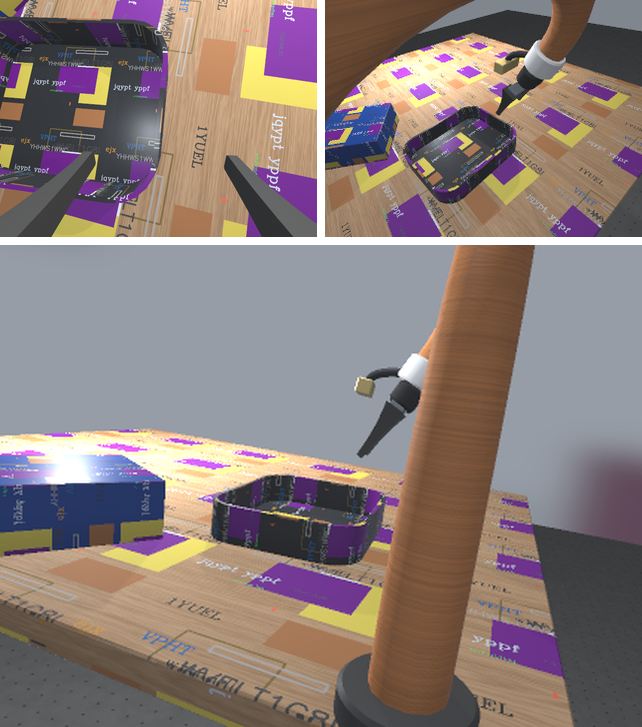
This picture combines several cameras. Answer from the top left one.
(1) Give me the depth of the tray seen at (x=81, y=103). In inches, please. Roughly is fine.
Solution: 8 in
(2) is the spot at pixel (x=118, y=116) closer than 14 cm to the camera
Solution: No
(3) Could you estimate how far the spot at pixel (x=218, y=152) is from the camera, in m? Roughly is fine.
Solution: 0.18 m
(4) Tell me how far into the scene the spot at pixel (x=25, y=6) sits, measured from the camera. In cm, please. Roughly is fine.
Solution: 24 cm
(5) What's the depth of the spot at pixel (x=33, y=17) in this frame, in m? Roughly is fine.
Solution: 0.18 m
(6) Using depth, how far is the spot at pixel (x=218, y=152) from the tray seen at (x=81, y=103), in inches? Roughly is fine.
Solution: 8 in
